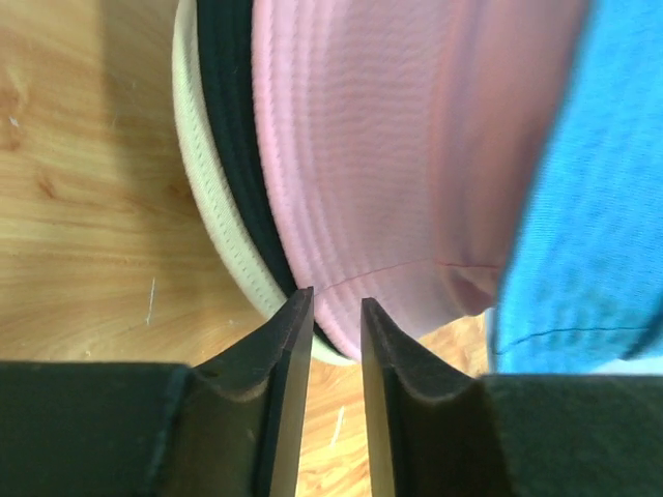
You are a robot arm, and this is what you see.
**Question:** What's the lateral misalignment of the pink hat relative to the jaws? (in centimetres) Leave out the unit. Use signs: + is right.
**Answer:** 1.9

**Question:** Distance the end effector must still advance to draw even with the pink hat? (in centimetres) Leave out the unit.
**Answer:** 3.8

